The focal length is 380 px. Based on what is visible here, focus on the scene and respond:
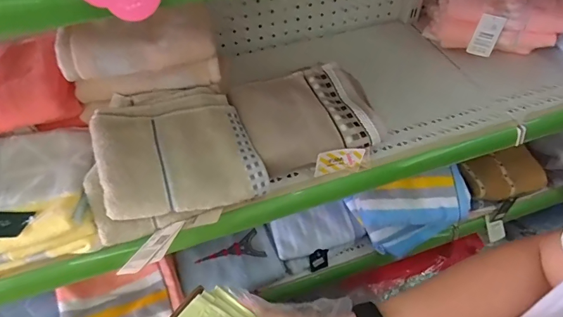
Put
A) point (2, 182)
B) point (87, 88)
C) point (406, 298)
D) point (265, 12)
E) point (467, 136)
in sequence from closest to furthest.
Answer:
point (406, 298) < point (2, 182) < point (87, 88) < point (467, 136) < point (265, 12)

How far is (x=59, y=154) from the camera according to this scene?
49.5cm

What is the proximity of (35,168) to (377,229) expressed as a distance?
21.46 inches

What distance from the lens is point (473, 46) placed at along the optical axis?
67.6cm

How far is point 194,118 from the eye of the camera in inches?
20.01

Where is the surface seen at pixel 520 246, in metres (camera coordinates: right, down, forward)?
(0.250, 0.092, 0.390)

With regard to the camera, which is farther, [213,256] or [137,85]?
[213,256]

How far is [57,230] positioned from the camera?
0.412m

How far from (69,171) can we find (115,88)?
125 mm

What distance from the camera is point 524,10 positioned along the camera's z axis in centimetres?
63.8

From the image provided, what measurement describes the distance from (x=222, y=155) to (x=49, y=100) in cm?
23.8

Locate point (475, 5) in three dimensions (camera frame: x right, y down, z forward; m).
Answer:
(0.341, -0.269, 0.653)

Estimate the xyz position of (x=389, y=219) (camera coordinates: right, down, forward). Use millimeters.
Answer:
(197, 112, 685)

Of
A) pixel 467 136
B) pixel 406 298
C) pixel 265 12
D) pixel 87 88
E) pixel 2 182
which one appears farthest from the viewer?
pixel 265 12

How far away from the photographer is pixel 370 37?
2.707 feet

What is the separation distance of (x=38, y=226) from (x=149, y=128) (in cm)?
15.9

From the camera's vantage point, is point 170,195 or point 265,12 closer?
point 170,195

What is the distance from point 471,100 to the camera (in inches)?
34.37

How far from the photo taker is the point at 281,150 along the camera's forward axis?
0.498 m

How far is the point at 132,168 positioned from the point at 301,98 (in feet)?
0.804

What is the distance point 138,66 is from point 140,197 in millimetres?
186

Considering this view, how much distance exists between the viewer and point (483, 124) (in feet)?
1.948

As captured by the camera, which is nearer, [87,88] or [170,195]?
[170,195]
